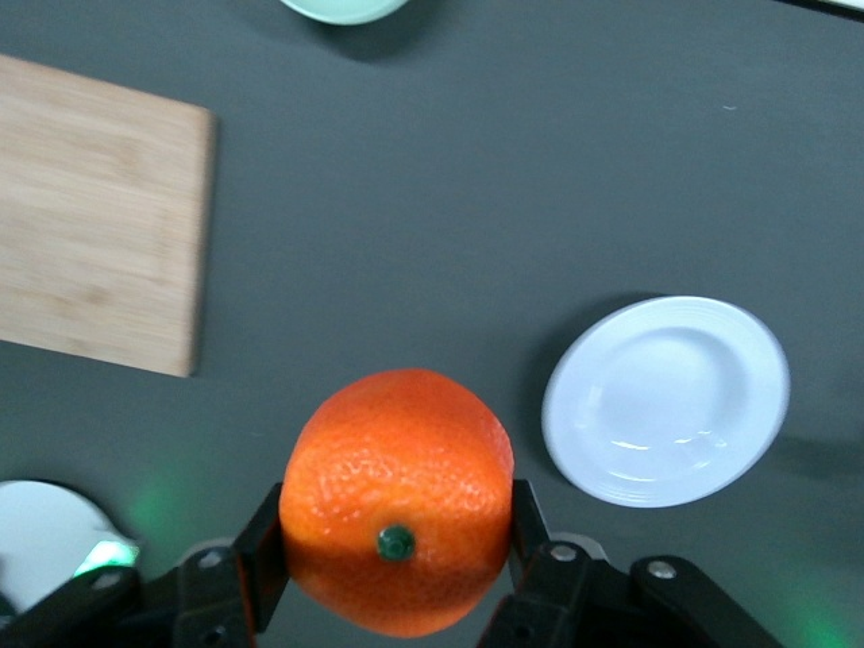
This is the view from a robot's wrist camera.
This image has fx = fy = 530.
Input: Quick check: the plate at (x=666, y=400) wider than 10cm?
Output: Yes.
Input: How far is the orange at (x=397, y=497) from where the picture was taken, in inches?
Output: I'd say 4.8in.
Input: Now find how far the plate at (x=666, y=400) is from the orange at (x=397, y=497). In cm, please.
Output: About 44.6cm apart.
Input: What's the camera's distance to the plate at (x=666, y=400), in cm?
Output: It's 50.2cm away.
